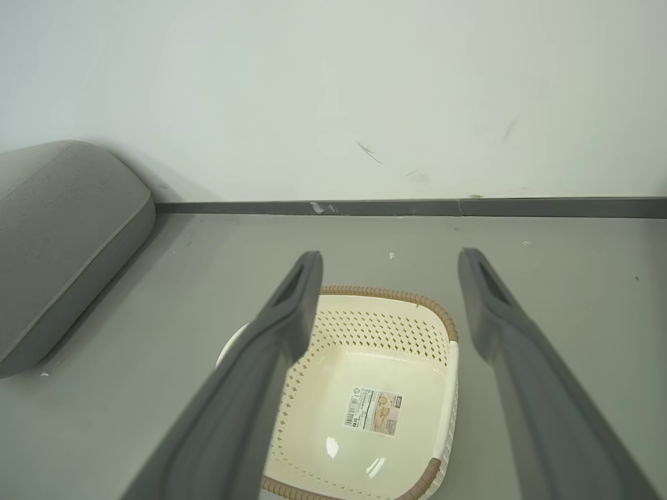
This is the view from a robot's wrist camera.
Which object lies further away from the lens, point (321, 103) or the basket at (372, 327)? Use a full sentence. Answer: Ranking point (321, 103) and the basket at (372, 327) by depth, the farther comes out as point (321, 103).
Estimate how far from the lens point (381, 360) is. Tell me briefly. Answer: The z-distance from the camera to point (381, 360) is 52.4 cm.
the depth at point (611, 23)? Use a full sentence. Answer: The estimated depth of point (611, 23) from the camera is 32.6 cm.
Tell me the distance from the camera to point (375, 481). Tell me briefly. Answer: The camera's distance to point (375, 481) comes out to 41.9 cm.
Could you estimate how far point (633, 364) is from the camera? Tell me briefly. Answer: The z-distance from the camera to point (633, 364) is 38.2 cm.
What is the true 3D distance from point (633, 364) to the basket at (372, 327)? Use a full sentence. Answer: Going straight from point (633, 364) to the basket at (372, 327) covers 33.7 cm.
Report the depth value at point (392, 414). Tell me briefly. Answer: From the lens, point (392, 414) is about 46.5 cm away.
